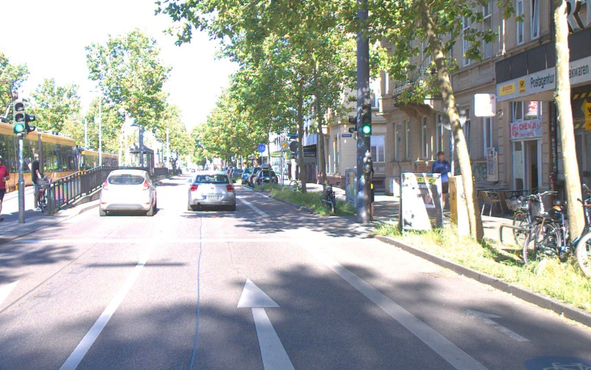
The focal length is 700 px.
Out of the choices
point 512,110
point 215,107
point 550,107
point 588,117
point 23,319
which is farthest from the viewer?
point 215,107

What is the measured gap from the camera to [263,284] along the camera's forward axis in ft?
30.3

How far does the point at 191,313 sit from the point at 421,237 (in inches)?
312

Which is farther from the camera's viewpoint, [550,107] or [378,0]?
[550,107]

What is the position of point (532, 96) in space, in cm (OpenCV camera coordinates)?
(602, -214, 1792)

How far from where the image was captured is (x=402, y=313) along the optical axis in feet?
24.4

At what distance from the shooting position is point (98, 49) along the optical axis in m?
47.6

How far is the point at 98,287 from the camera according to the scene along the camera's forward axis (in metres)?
8.97

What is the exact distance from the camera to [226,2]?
13469 millimetres

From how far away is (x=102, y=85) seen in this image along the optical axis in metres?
49.3

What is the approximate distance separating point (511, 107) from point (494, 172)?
224 cm

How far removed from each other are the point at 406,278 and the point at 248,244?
17.6 feet

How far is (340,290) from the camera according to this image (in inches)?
352

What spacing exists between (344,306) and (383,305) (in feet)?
1.51

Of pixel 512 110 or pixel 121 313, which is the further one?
pixel 512 110

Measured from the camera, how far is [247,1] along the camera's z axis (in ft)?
49.0

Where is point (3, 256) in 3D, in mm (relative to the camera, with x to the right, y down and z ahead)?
(-5101, 1194, 12055)

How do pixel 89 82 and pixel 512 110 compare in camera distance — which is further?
pixel 89 82

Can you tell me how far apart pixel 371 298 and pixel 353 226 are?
422 inches

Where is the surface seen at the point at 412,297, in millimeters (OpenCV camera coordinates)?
(1404, 1287, 8500)

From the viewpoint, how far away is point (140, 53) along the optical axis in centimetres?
4786

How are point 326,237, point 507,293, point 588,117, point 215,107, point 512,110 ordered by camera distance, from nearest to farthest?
point 507,293
point 326,237
point 588,117
point 512,110
point 215,107

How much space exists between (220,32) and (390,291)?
7.07m
